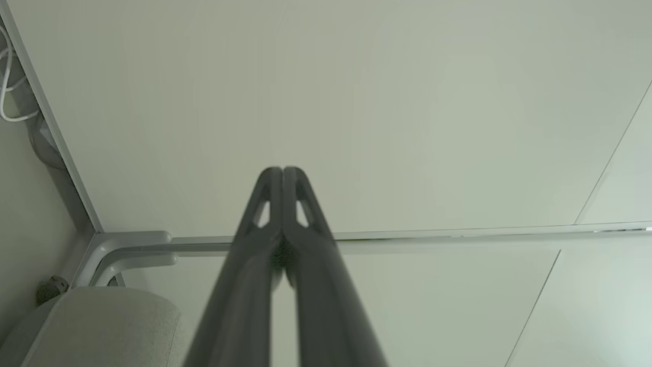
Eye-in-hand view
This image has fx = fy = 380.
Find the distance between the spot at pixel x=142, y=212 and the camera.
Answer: 33.2 inches.
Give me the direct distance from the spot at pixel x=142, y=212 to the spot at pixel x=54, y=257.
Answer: The distance is about 8.4 inches.
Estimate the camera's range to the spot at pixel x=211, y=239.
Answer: That's 36.1 inches.
